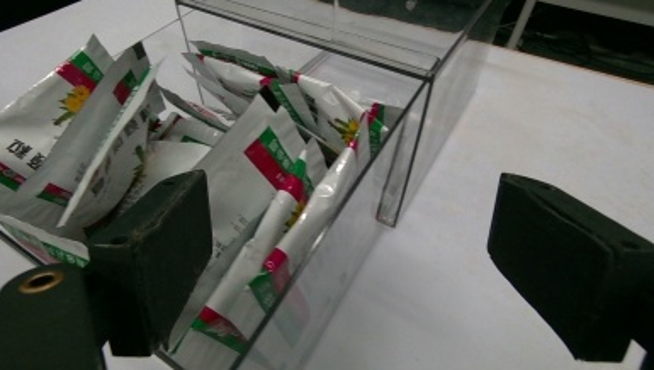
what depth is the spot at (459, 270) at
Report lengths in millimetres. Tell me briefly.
It's roughly 220 millimetres from the lens.
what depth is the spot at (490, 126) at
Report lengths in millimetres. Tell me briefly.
It's roughly 308 millimetres from the lens.
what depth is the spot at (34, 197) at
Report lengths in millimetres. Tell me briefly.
It's roughly 143 millimetres from the lens.
